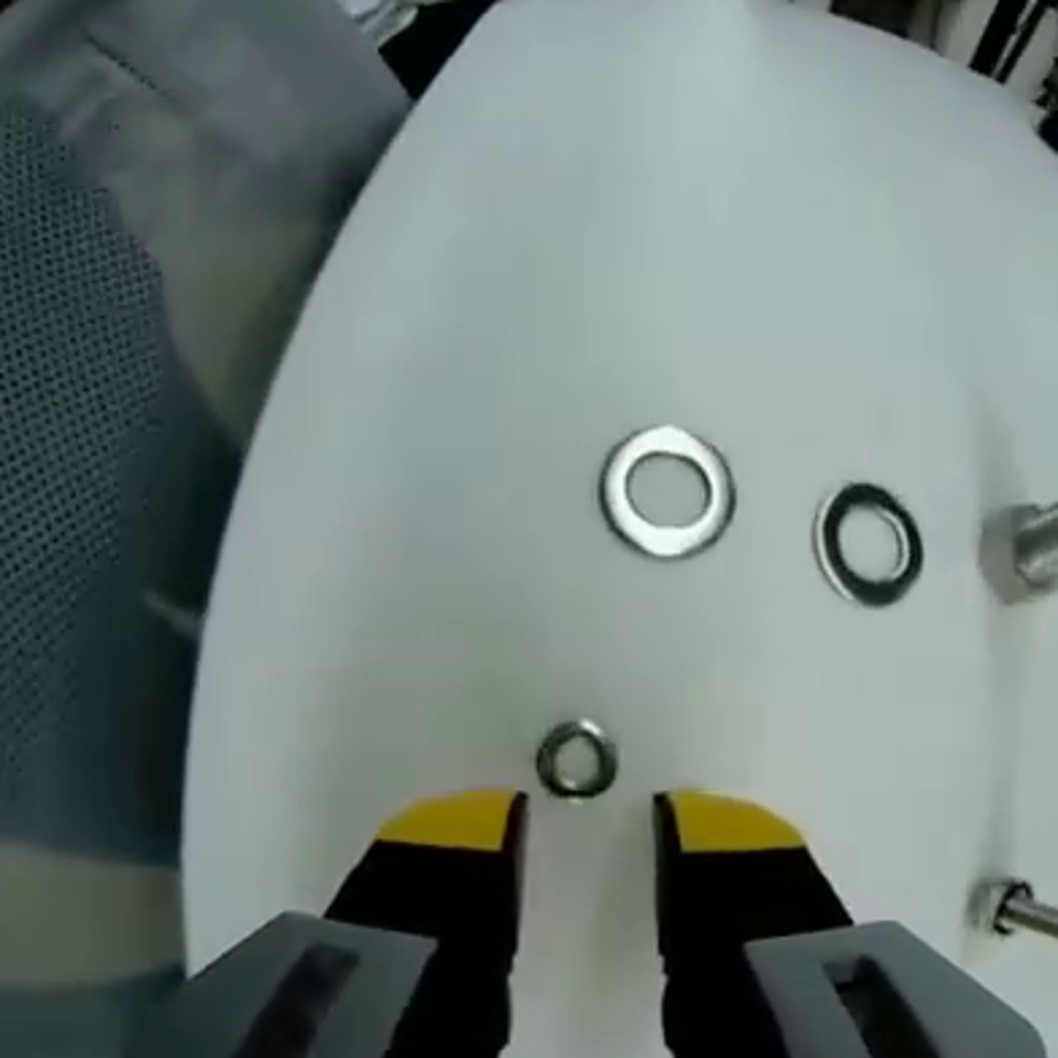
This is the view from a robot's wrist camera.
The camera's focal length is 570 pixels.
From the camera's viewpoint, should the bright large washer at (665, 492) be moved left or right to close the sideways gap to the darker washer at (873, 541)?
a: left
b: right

b

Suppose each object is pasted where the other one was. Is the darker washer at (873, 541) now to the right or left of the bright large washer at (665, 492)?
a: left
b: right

a

